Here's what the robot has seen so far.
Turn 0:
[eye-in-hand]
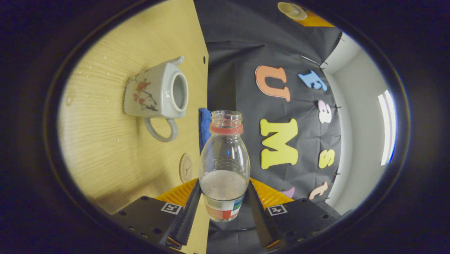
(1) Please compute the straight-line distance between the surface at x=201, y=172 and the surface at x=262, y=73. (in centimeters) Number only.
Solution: 90.6
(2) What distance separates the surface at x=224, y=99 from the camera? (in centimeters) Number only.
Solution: 70.2
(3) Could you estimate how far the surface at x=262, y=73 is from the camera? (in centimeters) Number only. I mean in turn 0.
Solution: 75.6
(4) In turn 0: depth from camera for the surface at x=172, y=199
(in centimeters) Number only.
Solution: 8.1
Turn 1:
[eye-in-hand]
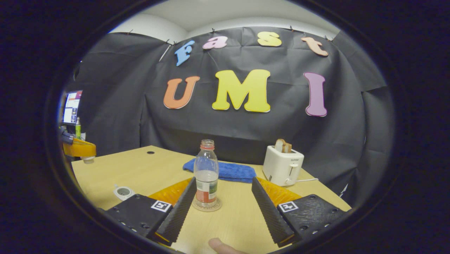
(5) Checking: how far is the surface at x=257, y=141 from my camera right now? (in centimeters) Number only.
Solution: 61.0
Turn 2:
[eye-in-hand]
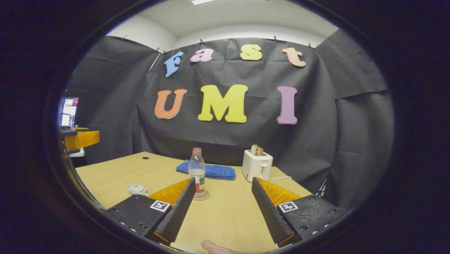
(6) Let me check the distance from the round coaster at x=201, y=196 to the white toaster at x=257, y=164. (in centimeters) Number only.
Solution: 31.0
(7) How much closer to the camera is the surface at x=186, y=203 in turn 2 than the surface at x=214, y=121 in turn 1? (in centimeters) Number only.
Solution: 60.4
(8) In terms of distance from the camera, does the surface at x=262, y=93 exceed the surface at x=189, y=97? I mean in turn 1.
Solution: No.
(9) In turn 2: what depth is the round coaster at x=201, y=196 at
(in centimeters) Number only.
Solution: 36.0
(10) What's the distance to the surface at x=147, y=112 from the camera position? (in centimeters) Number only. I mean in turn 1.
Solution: 91.5
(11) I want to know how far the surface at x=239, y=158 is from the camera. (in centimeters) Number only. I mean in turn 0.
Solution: 10.4
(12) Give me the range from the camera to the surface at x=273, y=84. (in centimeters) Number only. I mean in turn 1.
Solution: 57.3
